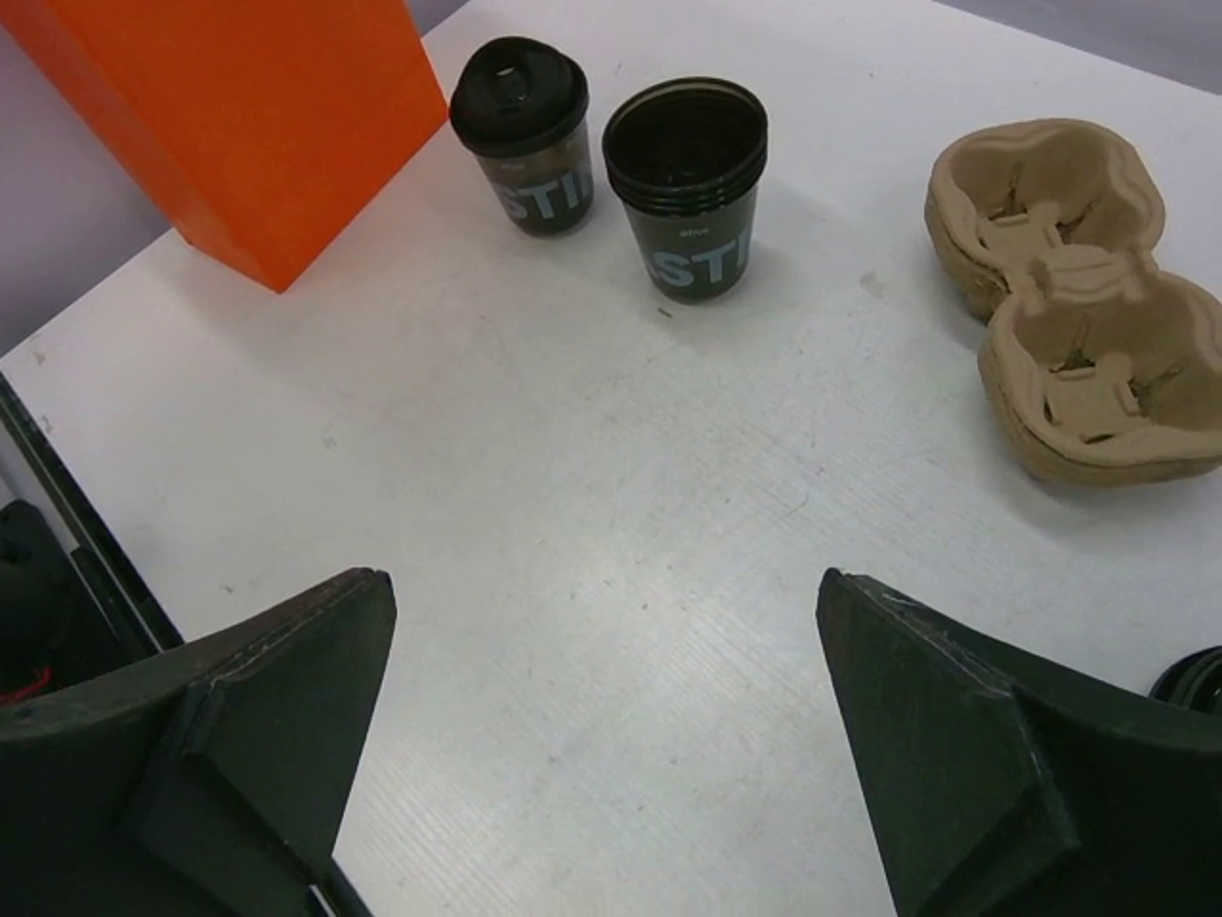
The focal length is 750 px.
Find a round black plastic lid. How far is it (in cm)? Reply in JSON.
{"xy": [520, 100], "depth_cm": 44.8}
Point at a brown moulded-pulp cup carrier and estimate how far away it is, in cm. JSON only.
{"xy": [1100, 354], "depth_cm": 38.8}
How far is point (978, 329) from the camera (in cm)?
43.9
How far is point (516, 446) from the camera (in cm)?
45.9
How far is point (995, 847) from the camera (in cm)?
8.0
